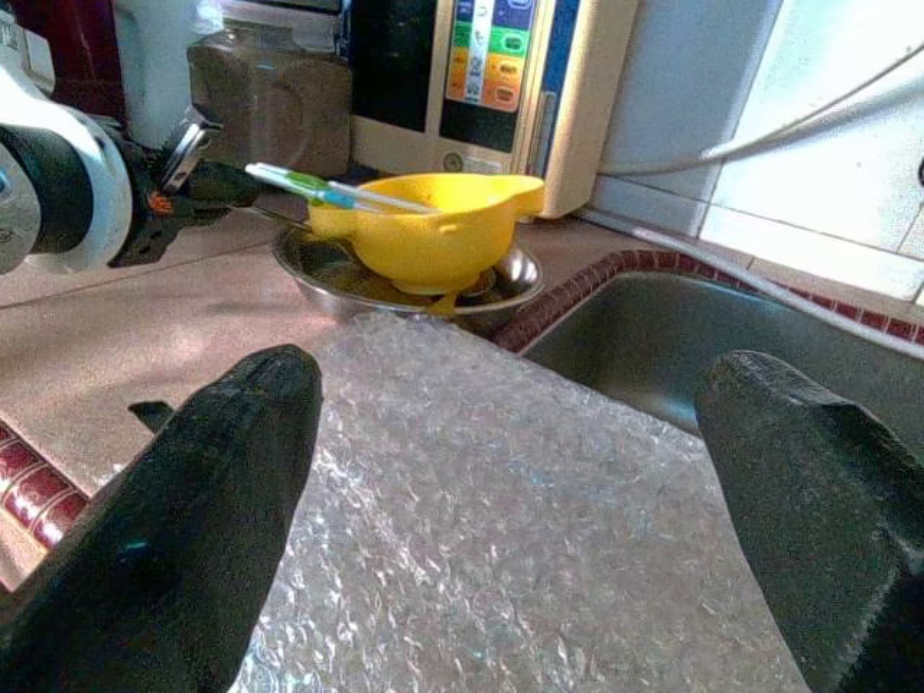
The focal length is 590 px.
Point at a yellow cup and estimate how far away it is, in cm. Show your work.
Position in the image: (430, 253)
Edge pixels: (318, 233), (513, 233)
Size in the image = 513 − 318 = 195 px
True size ≈ 11.2 cm
Distance = focal length × true size ÷ size in the image = 590 × 11.2 ÷ 195 = 33.9 cm
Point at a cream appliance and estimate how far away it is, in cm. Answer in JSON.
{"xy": [472, 85], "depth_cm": 46.9}
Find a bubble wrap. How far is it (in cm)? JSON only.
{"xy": [506, 530], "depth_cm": 17.2}
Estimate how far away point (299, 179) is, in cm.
32.2
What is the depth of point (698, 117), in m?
0.545
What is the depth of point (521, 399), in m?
0.218
